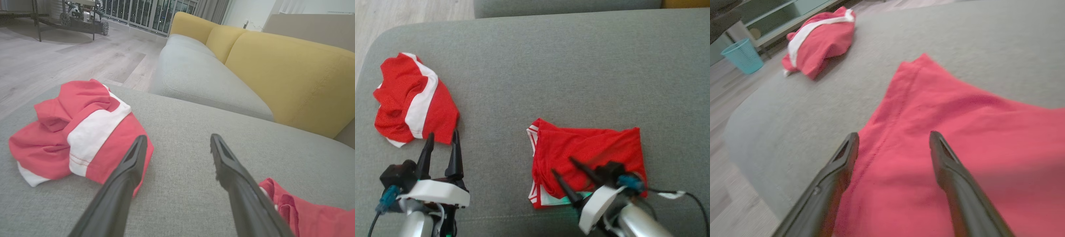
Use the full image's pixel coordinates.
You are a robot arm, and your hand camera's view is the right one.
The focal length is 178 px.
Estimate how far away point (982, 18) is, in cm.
25.0
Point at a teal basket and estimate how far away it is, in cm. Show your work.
Location: (743, 55)
Edges: (735, 65), (754, 47)
Size in the image = √((754 - 735)² + (65 - 47)²) = 26 px
Real size ≈ 22.4 cm
Distance from the camera = focal length · real size / size in the image = 178 · 22.4 / 26 = 153.4 cm
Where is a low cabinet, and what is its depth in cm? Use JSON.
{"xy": [786, 3], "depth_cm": 168.5}
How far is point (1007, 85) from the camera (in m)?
0.16
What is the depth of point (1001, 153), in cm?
10.3
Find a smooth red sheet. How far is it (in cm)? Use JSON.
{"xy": [983, 121], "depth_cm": 11.6}
